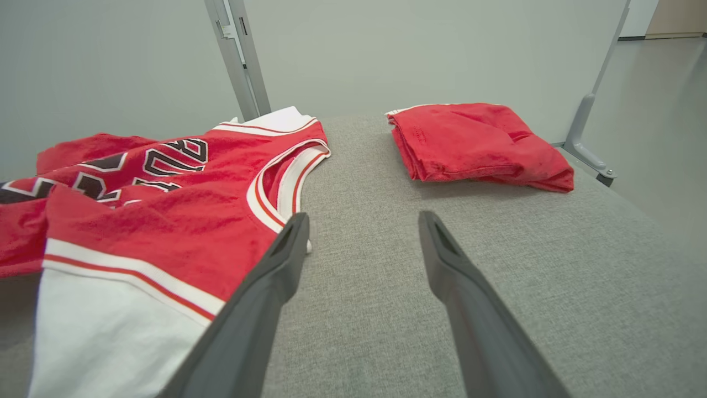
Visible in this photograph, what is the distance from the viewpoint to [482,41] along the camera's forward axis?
693mm

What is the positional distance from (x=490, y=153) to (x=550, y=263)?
9.8 centimetres

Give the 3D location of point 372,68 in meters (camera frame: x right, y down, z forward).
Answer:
(0.056, -0.331, 0.695)

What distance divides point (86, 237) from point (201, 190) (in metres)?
0.08

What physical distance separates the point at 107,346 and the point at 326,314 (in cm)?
12.1

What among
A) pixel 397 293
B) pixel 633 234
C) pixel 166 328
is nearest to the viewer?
pixel 166 328

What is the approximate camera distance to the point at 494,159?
0.757ft

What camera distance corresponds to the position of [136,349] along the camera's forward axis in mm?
144

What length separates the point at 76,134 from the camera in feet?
2.15

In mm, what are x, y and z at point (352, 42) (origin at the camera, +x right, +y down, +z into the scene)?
(3, -375, 651)

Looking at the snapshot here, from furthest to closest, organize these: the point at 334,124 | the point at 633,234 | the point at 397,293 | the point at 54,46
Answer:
the point at 54,46
the point at 334,124
the point at 633,234
the point at 397,293

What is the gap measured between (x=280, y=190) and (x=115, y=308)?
142 mm

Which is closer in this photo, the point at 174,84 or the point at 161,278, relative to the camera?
the point at 161,278

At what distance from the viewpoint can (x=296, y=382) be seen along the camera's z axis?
0.492ft

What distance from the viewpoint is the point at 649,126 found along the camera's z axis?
1.23 metres

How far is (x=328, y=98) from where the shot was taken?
72.4 centimetres

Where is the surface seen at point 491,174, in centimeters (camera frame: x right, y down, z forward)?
(12.4, -2.0, 23.7)

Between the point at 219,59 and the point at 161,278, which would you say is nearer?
the point at 161,278

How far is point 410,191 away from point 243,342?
225 millimetres

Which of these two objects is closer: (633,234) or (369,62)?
(633,234)

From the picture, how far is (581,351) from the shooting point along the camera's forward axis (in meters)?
0.15

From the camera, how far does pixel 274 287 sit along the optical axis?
0.08 meters

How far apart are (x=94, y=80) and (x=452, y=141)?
795 mm
